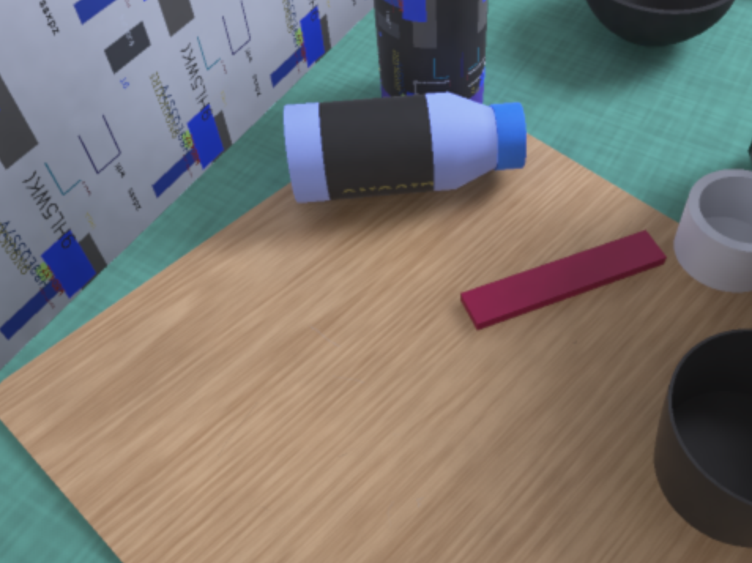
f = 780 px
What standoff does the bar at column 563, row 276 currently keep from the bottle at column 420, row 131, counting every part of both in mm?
49

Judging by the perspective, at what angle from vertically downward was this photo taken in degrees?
38

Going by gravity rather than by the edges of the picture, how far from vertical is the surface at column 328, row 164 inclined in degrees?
27

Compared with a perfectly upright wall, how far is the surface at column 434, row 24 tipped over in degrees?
0

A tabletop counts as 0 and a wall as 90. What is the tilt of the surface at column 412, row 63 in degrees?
90

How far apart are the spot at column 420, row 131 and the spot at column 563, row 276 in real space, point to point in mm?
88

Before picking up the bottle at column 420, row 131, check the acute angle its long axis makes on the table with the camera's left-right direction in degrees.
4

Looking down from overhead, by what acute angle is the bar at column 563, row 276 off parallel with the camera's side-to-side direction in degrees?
20

